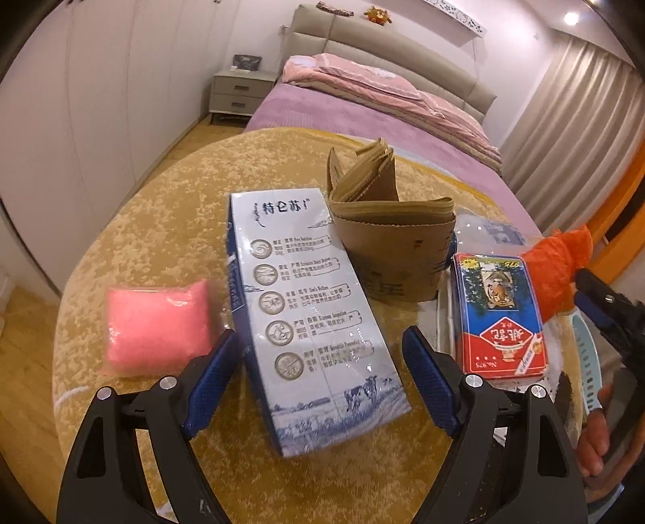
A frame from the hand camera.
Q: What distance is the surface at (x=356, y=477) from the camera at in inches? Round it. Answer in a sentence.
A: From the viewpoint of this photo, the surface at (x=356, y=477) is 4 inches away.
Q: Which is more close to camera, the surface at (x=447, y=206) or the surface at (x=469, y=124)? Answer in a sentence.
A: Of the surface at (x=469, y=124) and the surface at (x=447, y=206), the one nearer the lens is the surface at (x=447, y=206).
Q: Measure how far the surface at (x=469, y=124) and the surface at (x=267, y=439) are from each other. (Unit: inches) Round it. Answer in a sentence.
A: distance from the surface at (x=469, y=124) to the surface at (x=267, y=439) is roughly 81 inches
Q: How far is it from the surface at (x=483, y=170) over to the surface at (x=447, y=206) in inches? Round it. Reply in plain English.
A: Straight-line distance, the surface at (x=483, y=170) to the surface at (x=447, y=206): 68 inches.
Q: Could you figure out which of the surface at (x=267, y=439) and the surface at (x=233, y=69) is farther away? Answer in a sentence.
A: Of the surface at (x=267, y=439) and the surface at (x=233, y=69), the more remote from the camera is the surface at (x=233, y=69).
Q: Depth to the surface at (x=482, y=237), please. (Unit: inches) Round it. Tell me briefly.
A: The scene depth at the surface at (x=482, y=237) is 7 inches.
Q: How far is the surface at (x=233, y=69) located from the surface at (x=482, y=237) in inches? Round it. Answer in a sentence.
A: The direct distance between the surface at (x=233, y=69) and the surface at (x=482, y=237) works out to 90 inches.
